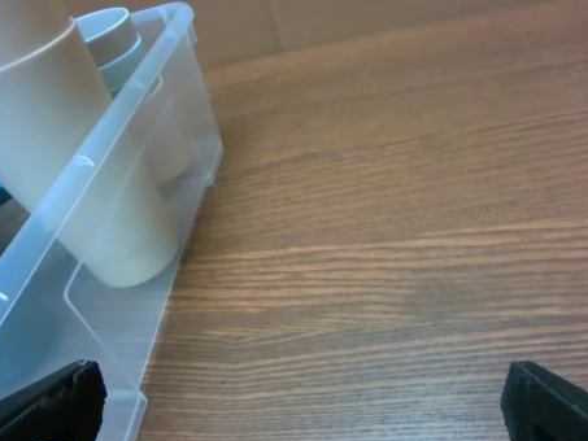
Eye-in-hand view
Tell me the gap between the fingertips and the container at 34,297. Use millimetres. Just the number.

132

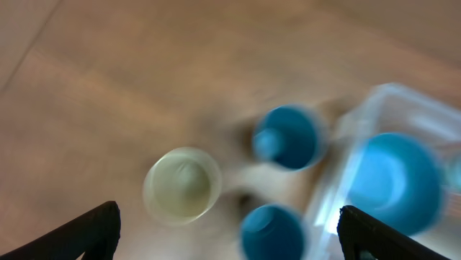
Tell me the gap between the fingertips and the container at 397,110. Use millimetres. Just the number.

422

